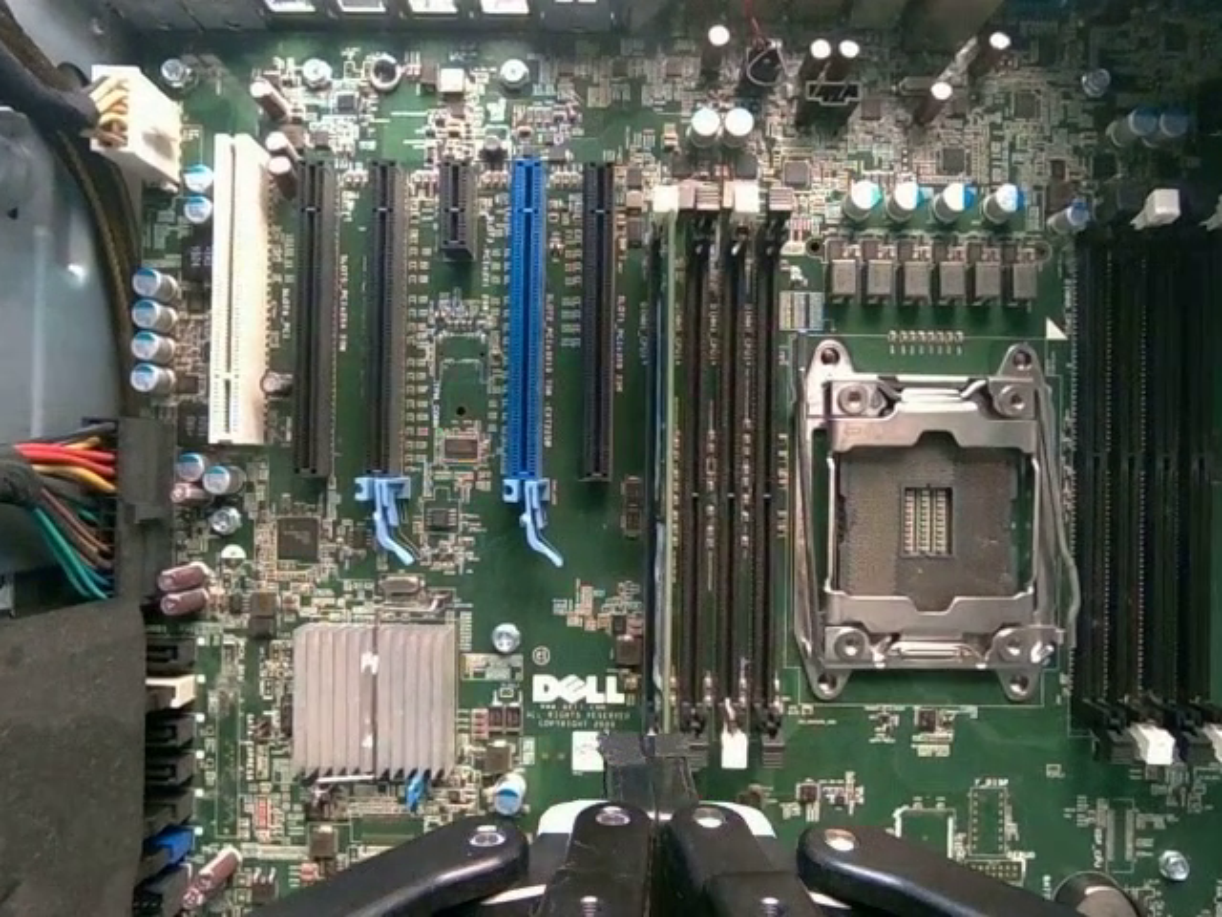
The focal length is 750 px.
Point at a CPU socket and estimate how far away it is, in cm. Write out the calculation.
Position in the image: (923, 505)
Edges: (928, 377), (928, 669)
Size in the image = 669 - 377 = 292 px
Real size ~ 8.4 cm
Distance = focal length * real size / size in the image = 750 * 8.4 / 292 = 21.6 cm
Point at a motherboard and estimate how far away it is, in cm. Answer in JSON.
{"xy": [711, 381], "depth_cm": 21.8}
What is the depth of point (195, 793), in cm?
21.9
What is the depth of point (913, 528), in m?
0.216
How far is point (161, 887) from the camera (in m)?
0.208
